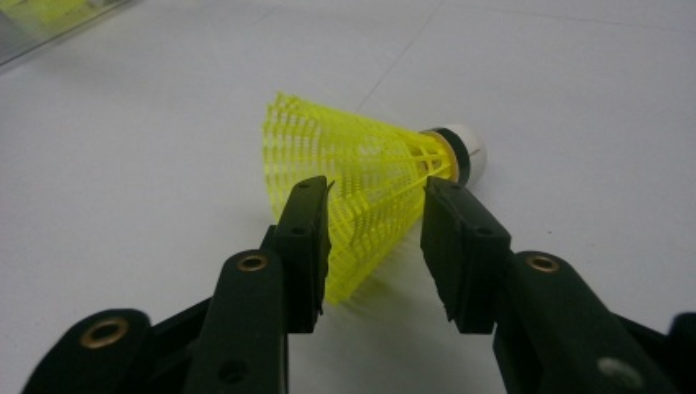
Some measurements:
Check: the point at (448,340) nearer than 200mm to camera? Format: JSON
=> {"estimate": true}
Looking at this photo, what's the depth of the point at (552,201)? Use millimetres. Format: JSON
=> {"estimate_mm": 142}
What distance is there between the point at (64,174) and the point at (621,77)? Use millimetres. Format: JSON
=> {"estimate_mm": 290}
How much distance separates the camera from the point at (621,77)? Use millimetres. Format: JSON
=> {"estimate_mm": 187}
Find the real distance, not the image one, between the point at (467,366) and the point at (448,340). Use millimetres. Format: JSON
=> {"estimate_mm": 9}
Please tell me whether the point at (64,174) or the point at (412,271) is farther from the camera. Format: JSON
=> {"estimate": "point at (64,174)"}
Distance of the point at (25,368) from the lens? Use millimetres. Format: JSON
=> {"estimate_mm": 119}
